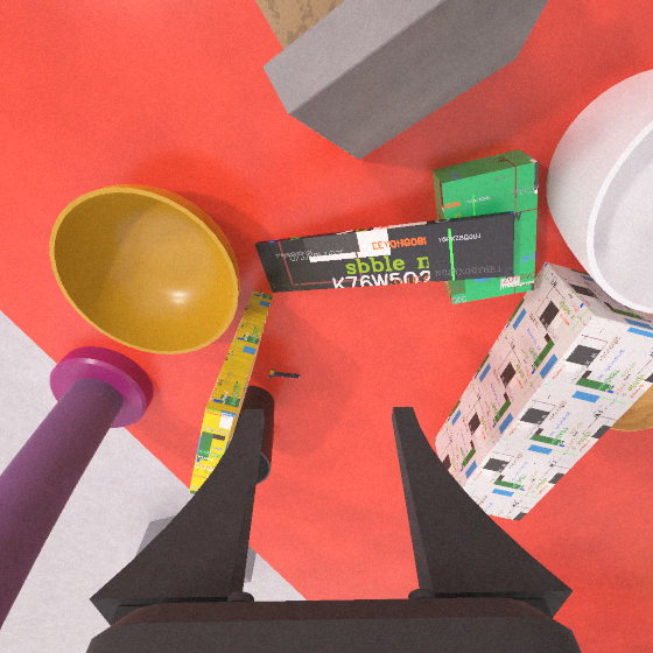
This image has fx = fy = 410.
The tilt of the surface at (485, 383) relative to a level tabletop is 90 degrees.
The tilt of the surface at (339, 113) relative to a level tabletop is 69 degrees.
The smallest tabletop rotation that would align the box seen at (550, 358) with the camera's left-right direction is 75 degrees.
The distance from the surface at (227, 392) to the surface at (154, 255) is 14.4 centimeters.
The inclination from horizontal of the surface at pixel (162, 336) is 74 degrees.
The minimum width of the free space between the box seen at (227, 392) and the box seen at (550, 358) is 19.3 centimeters.
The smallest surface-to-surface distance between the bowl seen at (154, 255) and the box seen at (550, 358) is 21.3 centimeters.
